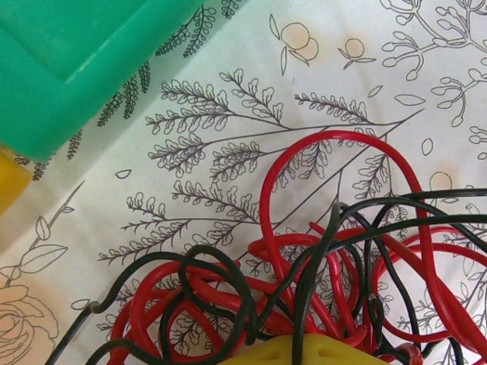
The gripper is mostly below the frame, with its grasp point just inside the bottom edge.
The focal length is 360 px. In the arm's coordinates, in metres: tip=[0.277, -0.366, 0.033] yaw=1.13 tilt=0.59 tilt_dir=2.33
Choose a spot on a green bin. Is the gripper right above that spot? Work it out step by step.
Green bin: pixel (74, 54)
Going straight down, the gripper lands at: (284, 339)
Offset right in the picture ≈ -0.048 m
Offset up in the picture ≈ 0.064 m
Picture right, in the arm's axes = (cos(yaw), sin(yaw)) = (cos(1.13), sin(1.13)) = (0.427, 0.904)
Picture up, in the arm's axes = (-sin(yaw), cos(yaw)) = (-0.904, 0.427)
Move = offset right * picture right + offset up * picture up = -0.048 * (0.427, 0.904) + 0.064 * (-0.904, 0.427) = (-0.078, -0.016) m
Goal = tip + move = (0.277, -0.366) + (-0.078, -0.016) = (0.199, -0.382) m
Distance to move = sqrt((-0.078)^2 + (-0.016)^2) = 0.080 m
Lined up (within 0.02 m)? 0.080 >= 0.02, so no
